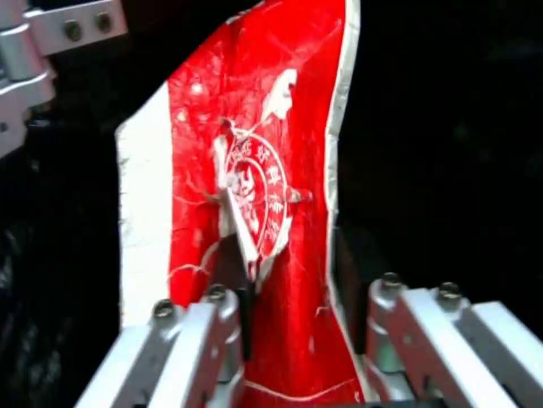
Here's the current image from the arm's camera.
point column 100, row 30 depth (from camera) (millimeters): 124
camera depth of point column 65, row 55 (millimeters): 124
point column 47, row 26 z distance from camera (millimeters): 115
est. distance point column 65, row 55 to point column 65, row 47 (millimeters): 4
